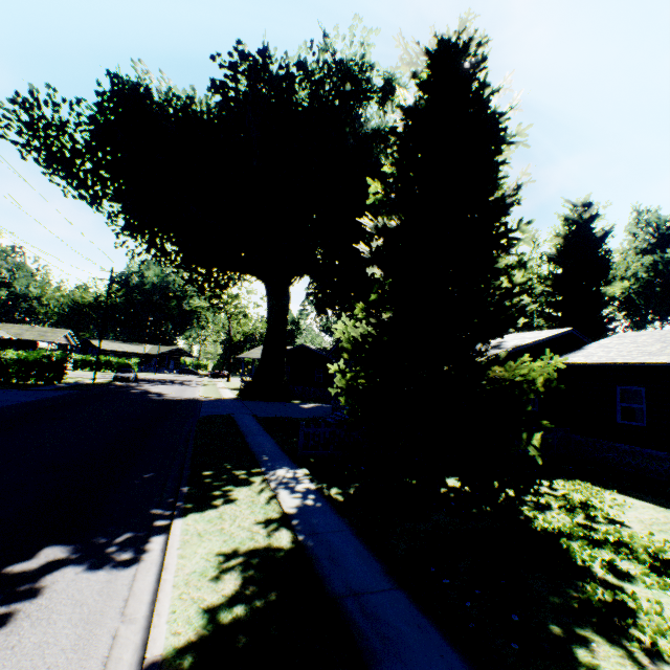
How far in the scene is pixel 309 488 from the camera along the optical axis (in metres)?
8.58

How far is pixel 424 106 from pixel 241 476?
1106 cm

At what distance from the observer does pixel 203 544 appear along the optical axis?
5480 mm

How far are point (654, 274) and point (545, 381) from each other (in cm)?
5145

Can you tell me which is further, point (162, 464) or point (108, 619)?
point (162, 464)

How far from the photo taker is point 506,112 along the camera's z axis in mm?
9664

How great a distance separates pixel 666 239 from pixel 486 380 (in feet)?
202

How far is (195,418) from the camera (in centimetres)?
1850

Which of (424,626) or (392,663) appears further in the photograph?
(424,626)

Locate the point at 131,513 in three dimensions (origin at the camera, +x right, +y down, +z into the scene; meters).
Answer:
(-4.03, 3.53, 6.63)

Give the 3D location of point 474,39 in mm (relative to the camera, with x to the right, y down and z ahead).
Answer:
(4175, -8835, 10008)

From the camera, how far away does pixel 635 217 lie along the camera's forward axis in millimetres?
55000

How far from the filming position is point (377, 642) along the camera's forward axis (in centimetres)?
377

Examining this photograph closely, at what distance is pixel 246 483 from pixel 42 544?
4.07 m

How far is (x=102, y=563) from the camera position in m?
4.95

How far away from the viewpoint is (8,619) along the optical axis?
12.5ft

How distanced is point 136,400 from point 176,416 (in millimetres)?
7889

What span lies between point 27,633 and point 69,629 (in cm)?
39

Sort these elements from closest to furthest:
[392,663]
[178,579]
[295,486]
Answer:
[392,663] < [178,579] < [295,486]

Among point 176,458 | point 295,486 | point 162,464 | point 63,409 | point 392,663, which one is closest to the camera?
point 392,663

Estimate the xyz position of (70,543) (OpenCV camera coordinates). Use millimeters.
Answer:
(-4257, 3363, 5395)

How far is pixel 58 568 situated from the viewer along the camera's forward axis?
4746 mm

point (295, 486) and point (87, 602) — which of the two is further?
point (295, 486)
